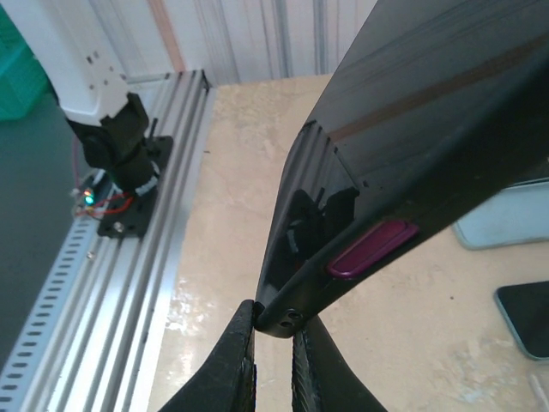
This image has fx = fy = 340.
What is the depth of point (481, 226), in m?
0.393
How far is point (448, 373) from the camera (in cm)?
30.9
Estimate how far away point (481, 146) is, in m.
0.048
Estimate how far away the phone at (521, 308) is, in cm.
34.0
